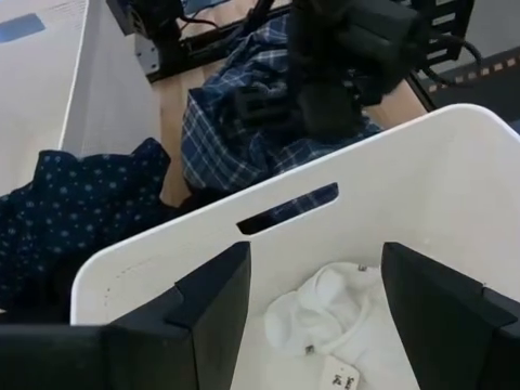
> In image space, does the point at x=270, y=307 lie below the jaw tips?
Yes.
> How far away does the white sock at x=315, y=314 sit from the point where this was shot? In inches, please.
The image puts the white sock at x=315, y=314 at a depth of 13.5 inches.
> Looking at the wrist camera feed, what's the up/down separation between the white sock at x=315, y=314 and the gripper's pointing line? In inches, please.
To bring the jaws onto the white sock at x=315, y=314 vertically in the wrist view, the gripper should travel 6.6 inches down.
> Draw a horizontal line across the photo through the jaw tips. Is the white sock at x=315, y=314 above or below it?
In the photo, the white sock at x=315, y=314 is below the jaw tips.
